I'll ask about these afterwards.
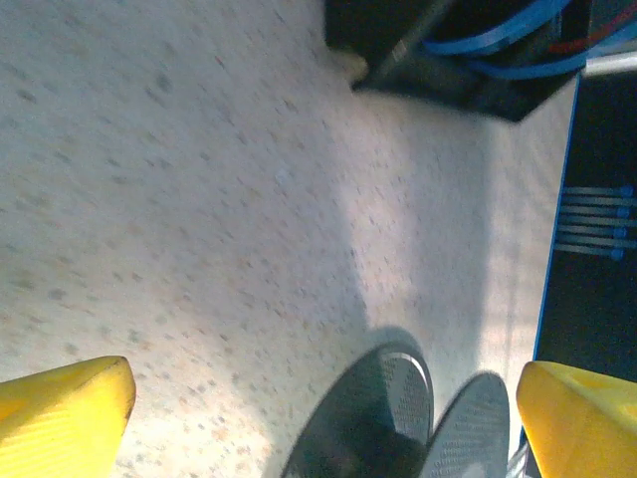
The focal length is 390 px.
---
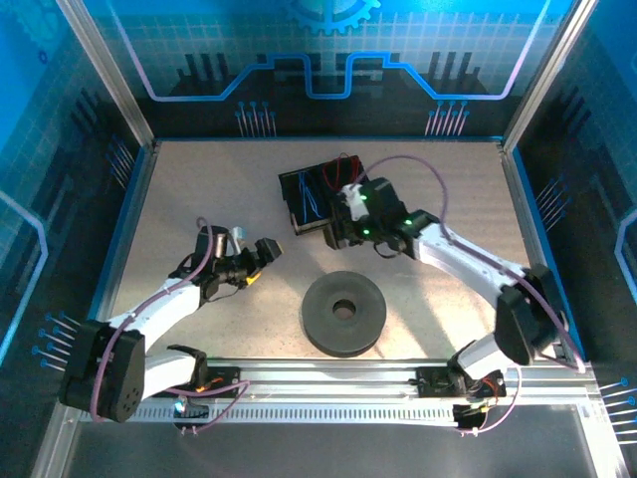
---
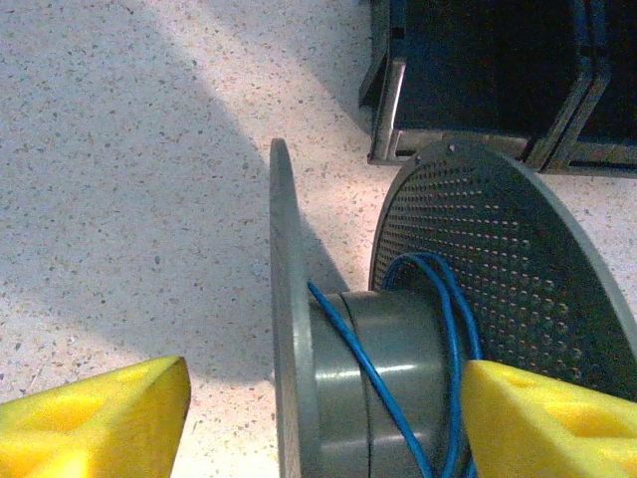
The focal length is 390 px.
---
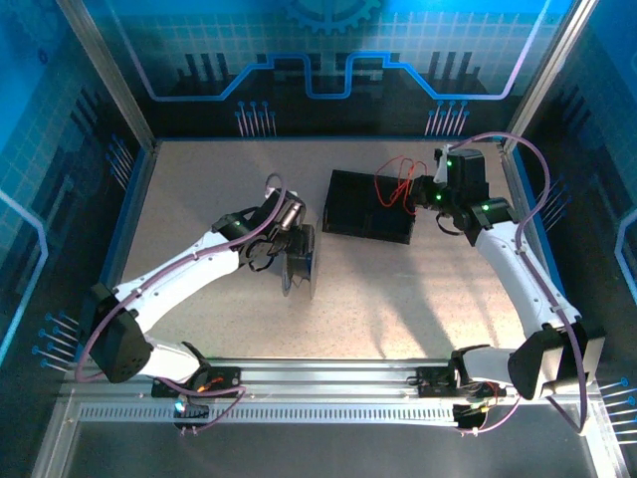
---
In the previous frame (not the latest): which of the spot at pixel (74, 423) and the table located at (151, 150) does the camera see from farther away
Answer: The table located at (151, 150).
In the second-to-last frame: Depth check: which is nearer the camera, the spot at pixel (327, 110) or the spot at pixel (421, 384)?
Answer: The spot at pixel (421, 384).
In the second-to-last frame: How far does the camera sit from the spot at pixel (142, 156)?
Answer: About 26.0 centimetres.
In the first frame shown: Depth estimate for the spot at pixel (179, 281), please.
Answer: About 14.8 centimetres.
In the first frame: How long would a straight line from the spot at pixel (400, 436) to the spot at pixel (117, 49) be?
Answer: About 26.4 centimetres.
